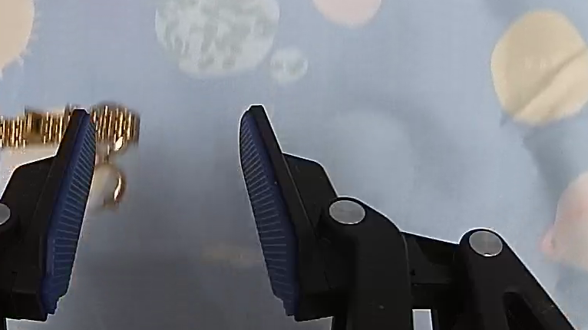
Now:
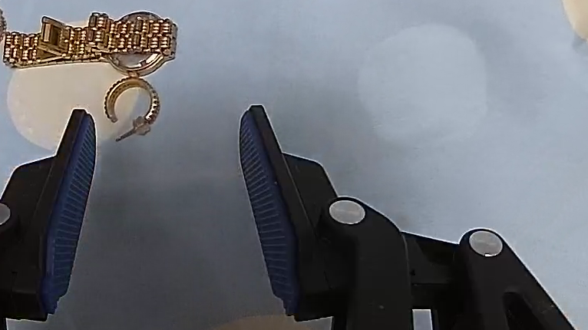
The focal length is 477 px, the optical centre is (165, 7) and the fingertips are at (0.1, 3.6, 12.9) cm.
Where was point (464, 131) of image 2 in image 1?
[392, 204]
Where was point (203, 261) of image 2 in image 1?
[168, 315]
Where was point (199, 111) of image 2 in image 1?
[160, 191]
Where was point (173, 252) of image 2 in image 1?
[142, 306]
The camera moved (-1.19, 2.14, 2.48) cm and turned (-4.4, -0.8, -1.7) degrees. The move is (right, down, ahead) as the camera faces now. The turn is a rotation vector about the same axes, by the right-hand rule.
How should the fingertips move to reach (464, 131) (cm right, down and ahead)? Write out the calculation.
In image 1: (392, 204)
Lens distortion: too large to triangulate
Depth by eye: about 11.6 cm
Right of the camera: about 8.7 cm
Down from the camera: about 3.6 cm
Offset = (right, down, depth) - fingertips = (8.7, 3.6, 11.6) - (0.1, 3.6, 12.9) = (8.6, 0.0, -1.3) cm
Would closing now pinch that exact spot? no
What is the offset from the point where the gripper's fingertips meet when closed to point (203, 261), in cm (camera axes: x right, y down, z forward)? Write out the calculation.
In image 1: (168, 315)
Lens distortion: too large to triangulate
Depth by eye: about 12.1 cm
Right of the camera: about 1.1 cm
Down from the camera: about 7.2 cm
Offset = (right, down, depth) - fingertips = (1.1, 7.2, 12.1) - (0.1, 3.6, 12.9) = (1.0, 3.6, -0.8) cm
Would closing now pinch that exact spot? no
